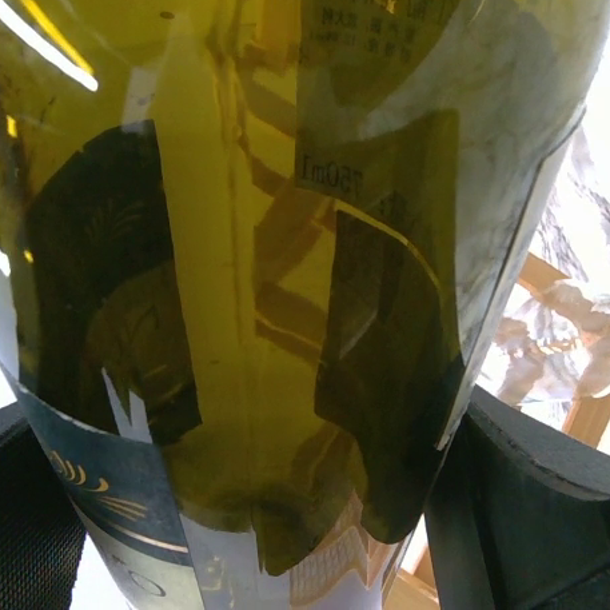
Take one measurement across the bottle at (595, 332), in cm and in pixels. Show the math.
Actual size ≈ 6.6 cm
Opposite edges: (591, 287), (602, 396)
Apparent size = √((602 − 591)² + (396 − 287)²) = 110 px
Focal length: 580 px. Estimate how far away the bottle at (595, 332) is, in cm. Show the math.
Distance = focal length × actual size / apparent size = 580 × 6.6 / 110 = 34.8 cm
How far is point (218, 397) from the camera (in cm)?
6.9
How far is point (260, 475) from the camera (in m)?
0.076
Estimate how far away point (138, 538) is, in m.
0.085
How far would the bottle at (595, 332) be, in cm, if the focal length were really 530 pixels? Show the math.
Distance = focal length × actual size / apparent size = 530 × 6.6 / 110 = 31.8 cm
